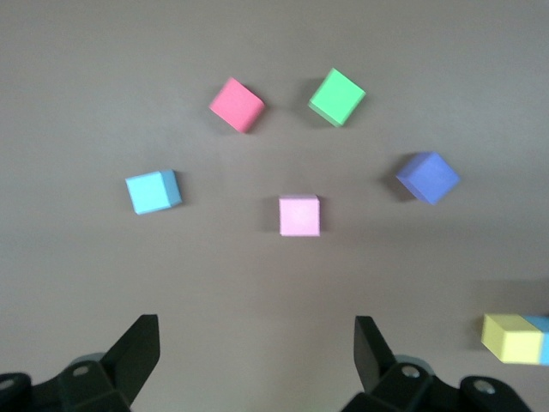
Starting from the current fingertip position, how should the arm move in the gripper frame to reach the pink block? Move the gripper 4.6 cm right, 2.0 cm up and 38.3 cm forward.
